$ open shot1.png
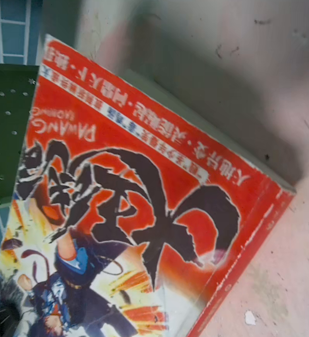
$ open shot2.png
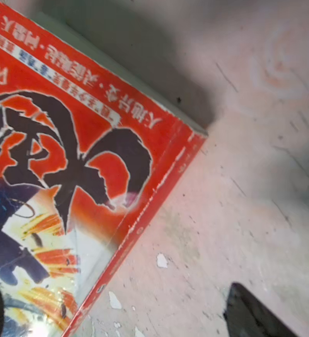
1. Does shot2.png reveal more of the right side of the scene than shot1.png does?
yes
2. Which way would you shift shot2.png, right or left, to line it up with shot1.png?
right
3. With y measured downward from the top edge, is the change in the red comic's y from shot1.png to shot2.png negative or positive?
negative
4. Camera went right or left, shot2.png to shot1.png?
left
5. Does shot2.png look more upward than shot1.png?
no
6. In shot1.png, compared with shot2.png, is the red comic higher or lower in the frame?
lower
